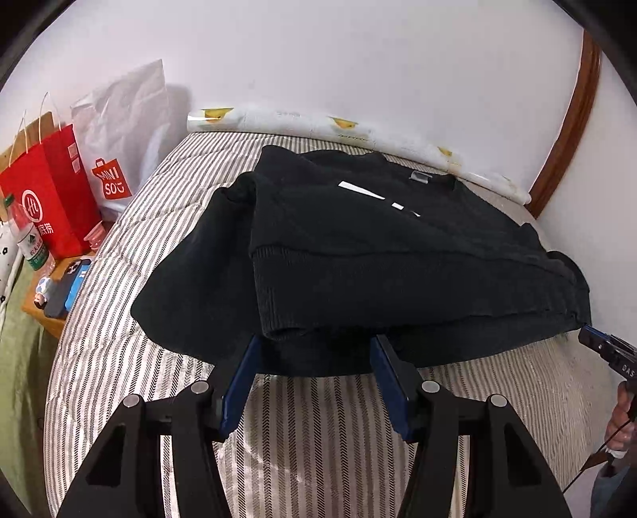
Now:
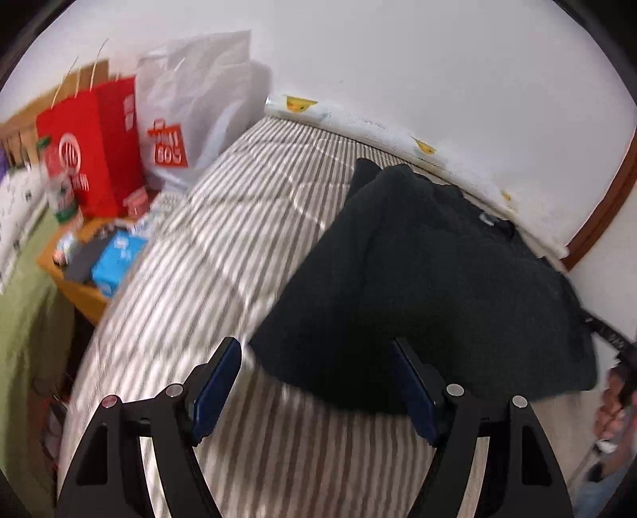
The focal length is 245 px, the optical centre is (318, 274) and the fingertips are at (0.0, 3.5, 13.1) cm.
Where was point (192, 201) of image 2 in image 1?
[121, 223]
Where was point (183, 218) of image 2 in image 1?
[115, 239]
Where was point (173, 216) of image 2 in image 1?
[107, 240]
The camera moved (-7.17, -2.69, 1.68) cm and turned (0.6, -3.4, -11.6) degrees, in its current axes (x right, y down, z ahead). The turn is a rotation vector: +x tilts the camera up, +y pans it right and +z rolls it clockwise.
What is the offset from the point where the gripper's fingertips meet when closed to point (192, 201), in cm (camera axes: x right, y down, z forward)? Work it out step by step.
In image 1: (121, 223)
Lens distortion: too large to triangulate
Depth by eye ~ 19.6 cm
Right of the camera ~ -11.6 cm
Down from the camera ~ -6.7 cm
Offset = (right, down, depth) - fingertips = (-11.6, -6.7, 19.6) - (0.0, 3.5, 13.1) = (-11.6, -10.2, 6.5) cm
Between the fingers? no
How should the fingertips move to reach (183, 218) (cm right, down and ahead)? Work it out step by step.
In image 1: (115, 239)
Lens distortion: too large to triangulate
Depth by eye ~ 18.2 cm
Right of the camera ~ -11.5 cm
Down from the camera ~ -4.8 cm
Offset = (right, down, depth) - fingertips = (-11.5, -4.8, 18.2) - (0.0, 3.5, 13.1) = (-11.5, -8.3, 5.1) cm
Between the fingers? no
